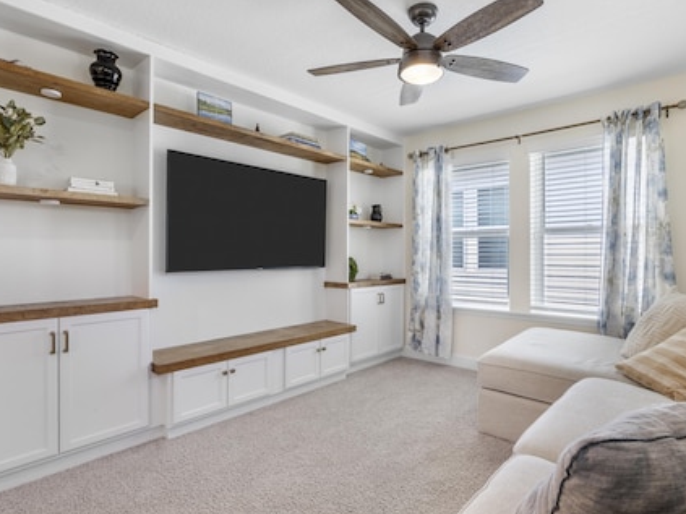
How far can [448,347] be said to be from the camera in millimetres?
4196

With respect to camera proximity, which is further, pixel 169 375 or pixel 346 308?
pixel 346 308

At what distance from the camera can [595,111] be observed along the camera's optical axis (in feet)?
10.9

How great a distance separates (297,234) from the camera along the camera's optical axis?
12.5ft

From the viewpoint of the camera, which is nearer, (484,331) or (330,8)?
(330,8)

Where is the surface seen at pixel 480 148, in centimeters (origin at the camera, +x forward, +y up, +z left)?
(403, 112, -143)

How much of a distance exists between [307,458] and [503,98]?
3191 mm

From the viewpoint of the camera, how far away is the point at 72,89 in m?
2.39

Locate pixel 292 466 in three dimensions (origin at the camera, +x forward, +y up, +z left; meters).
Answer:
(2.32, -1.17, 0.27)

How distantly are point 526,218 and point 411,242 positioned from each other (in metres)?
1.29

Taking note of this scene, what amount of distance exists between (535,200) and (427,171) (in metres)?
1.17

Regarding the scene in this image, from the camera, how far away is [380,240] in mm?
4797

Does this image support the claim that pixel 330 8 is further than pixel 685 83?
No

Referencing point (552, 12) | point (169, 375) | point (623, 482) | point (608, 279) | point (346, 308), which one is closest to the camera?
point (623, 482)

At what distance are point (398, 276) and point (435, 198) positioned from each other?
1035mm

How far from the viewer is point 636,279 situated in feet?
9.91

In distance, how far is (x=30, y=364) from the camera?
222 cm

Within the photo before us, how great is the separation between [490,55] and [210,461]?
3.12 m

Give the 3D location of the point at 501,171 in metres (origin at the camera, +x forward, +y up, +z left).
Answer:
(3.95, 0.87, -1.62)

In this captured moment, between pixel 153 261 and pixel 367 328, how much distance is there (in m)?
2.14

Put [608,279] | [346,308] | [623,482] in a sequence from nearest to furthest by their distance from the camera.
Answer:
[623,482], [608,279], [346,308]

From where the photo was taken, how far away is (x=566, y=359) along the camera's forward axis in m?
2.41

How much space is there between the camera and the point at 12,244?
7.99 ft
